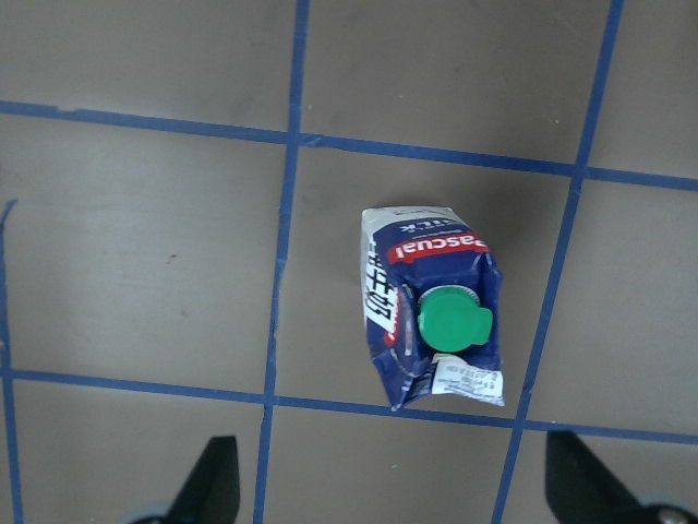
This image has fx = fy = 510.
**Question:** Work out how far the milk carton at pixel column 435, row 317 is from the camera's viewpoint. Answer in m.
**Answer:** Close to 0.250 m.

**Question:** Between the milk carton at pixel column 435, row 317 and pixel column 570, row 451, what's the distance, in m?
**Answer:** About 0.123 m apart.

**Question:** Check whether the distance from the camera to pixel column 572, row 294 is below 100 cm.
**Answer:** Yes

